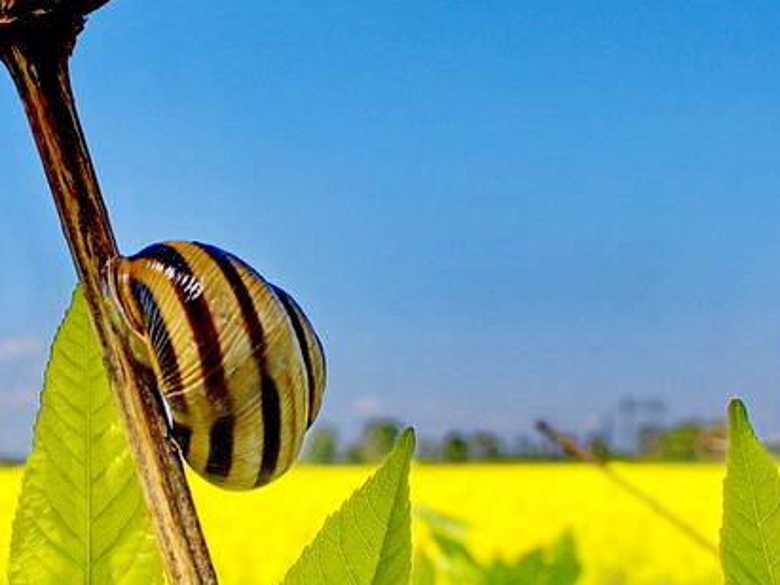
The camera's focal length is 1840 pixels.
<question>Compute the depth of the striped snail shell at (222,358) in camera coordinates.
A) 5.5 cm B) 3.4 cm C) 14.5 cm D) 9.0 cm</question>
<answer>C</answer>
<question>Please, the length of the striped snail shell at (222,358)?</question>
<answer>2.0 cm</answer>
